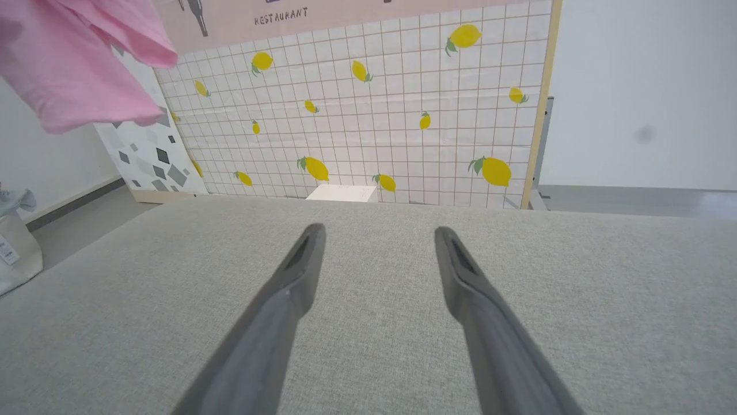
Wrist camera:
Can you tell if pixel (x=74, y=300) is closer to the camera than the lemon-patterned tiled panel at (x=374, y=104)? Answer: Yep
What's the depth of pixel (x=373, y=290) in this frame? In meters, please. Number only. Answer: 0.262
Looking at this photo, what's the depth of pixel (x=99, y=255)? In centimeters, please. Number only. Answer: 39.8
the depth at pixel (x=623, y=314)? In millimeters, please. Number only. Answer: 210
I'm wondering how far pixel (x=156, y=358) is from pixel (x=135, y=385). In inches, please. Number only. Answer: 0.9
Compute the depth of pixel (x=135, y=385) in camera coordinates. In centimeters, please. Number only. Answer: 21.0
